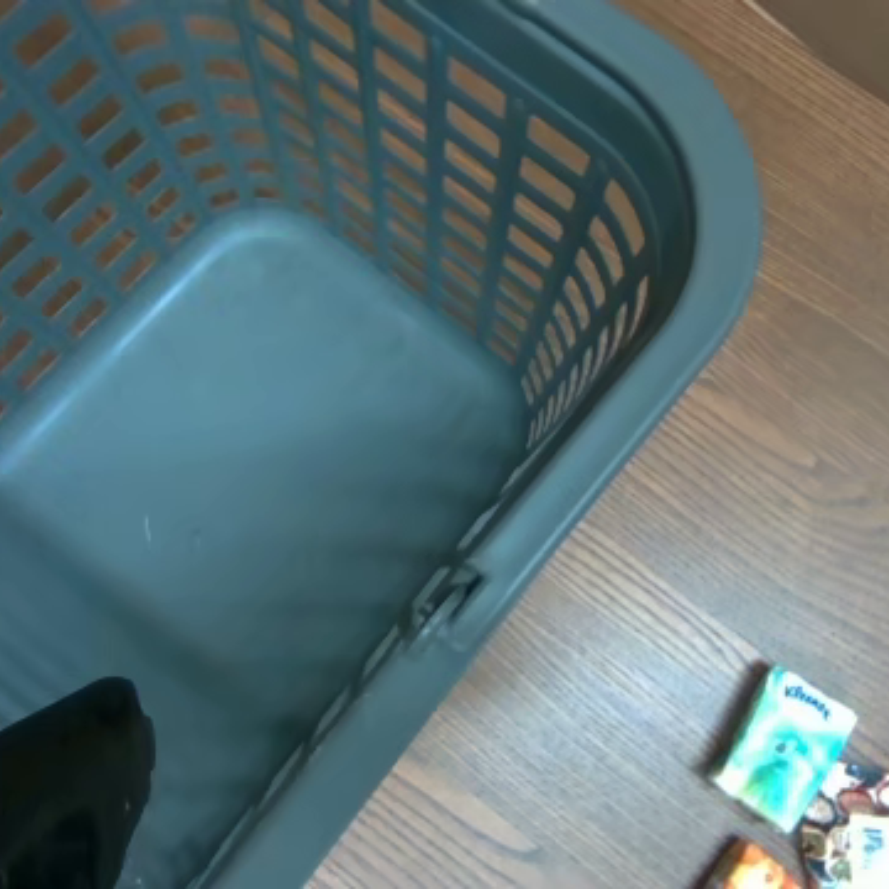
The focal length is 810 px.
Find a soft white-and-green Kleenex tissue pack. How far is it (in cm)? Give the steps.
Location: (793, 732)
Edges: (748, 804), (818, 691)
Size in the image = √((818 − 748)² + (804 − 691)²) = 133 px
True size ≈ 7.4 cm
Distance from the camera = focal length × true size / size in the image = 810 × 7.4 / 133 = 45.1 cm
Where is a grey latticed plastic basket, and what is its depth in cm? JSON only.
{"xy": [262, 275], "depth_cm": 46.7}
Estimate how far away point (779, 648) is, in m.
0.480
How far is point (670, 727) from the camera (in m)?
0.464
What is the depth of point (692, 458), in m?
0.501
